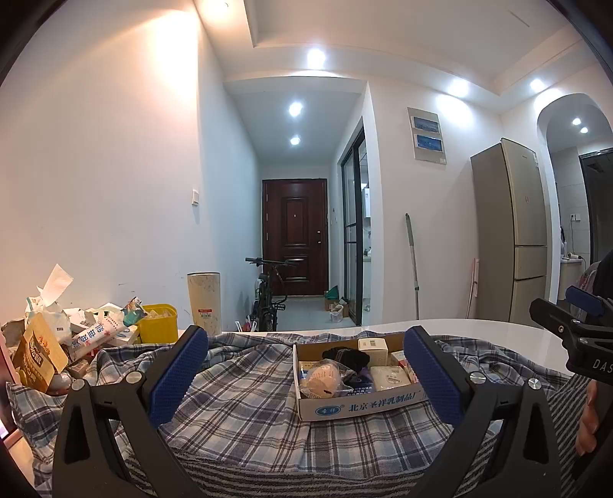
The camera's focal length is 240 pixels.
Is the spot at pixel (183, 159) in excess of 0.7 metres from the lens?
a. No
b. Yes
b
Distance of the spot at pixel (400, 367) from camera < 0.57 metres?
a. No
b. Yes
b
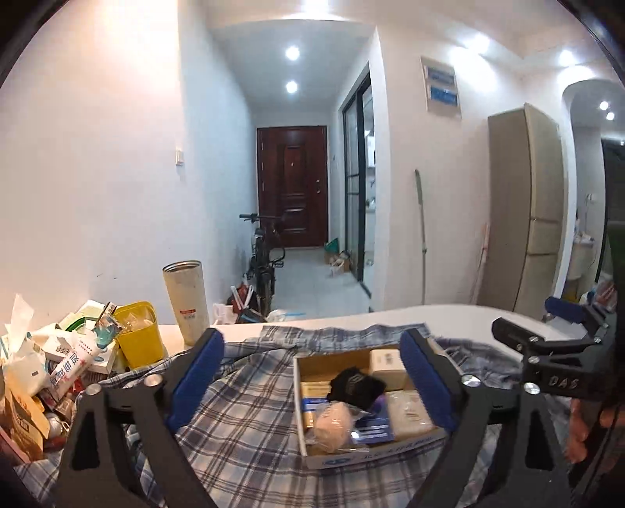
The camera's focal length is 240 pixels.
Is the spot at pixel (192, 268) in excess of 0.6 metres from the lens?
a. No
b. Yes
a
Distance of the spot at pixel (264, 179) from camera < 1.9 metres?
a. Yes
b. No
b
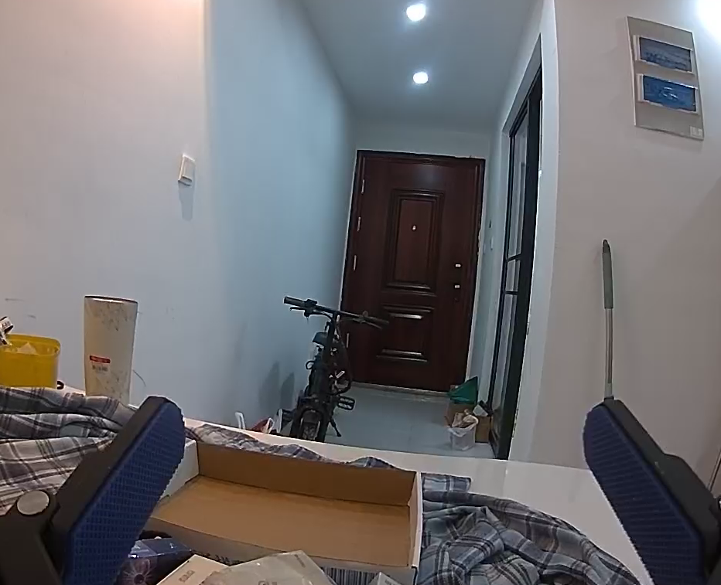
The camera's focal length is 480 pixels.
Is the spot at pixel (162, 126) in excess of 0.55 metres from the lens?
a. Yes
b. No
a
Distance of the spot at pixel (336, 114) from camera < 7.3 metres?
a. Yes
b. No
a
